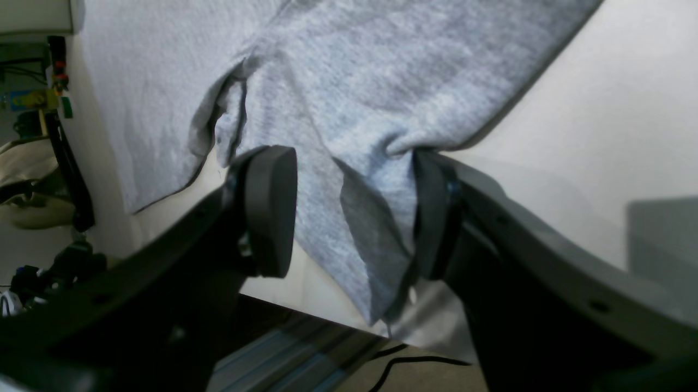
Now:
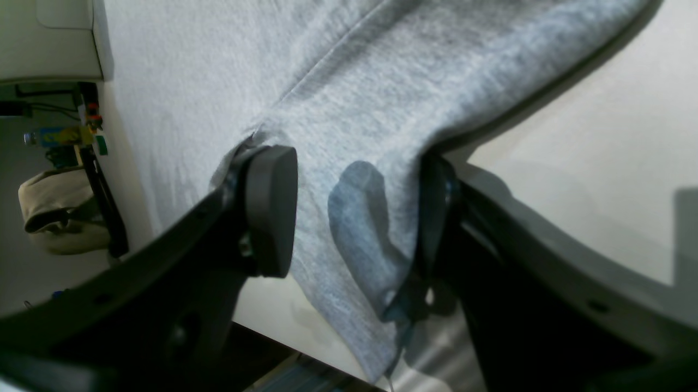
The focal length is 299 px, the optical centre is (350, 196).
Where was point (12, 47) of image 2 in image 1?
out of view
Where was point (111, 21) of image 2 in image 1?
out of view
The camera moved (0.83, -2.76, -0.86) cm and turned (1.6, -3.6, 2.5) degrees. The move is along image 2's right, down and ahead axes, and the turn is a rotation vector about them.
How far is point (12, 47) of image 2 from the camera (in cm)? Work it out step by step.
In image 1: out of view, so can't triangulate
Depth ≈ 50.2 cm
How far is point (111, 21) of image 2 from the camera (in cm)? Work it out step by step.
In image 1: out of view, so can't triangulate
Depth ≈ 34.2 cm
